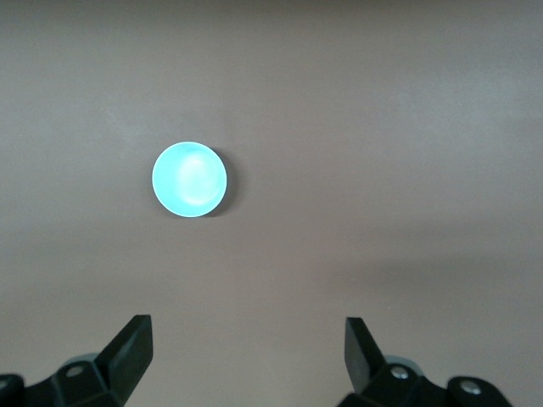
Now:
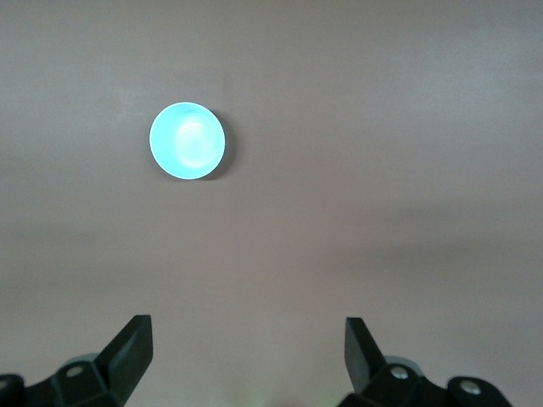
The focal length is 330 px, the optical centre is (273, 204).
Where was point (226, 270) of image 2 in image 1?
[227, 307]
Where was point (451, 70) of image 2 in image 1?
[449, 109]
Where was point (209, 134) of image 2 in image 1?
[211, 171]
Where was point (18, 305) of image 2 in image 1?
[13, 344]
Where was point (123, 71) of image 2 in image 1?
[127, 111]
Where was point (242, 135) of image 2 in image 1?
[243, 172]
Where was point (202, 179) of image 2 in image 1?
[204, 216]
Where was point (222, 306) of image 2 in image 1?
[223, 344]
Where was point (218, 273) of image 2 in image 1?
[219, 310]
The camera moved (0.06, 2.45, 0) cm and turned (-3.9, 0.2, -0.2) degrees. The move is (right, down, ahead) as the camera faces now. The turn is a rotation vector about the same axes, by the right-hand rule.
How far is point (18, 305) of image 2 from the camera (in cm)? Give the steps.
In image 1: (13, 344)
Lens distortion: small
Corrected for the turn = (13, 344) rotated by (3.9, -0.2, 0.2) degrees = (17, 318)
Parallax in y = 318 - 305 = 13 px
Pixels from centre = 318 - 204 = 114 px
Depth = (focal length * move down - pixels from centre * move ahead) / parallax = (330 * 2.45 - 114 * 0) / 13 = (808.5 - 0) / 13 = 808.5 / 13 = 62.2 cm
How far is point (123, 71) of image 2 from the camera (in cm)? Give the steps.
In image 1: (127, 111)
Lens distortion: small
Corrected for the turn = (127, 111) rotated by (3.9, -0.2, 0.2) degrees = (123, 86)
Parallax in y = 86 - 71 = 15 px
Pixels from centre = 86 - 204 = -118 px
Depth = (focal length * move down - pixels from centre * move ahead) / parallax = (330 * 2.45 - (-118) * 0) / 15 = (808.5 - 0) / 15 = 808.5 / 15 = 53.9 cm
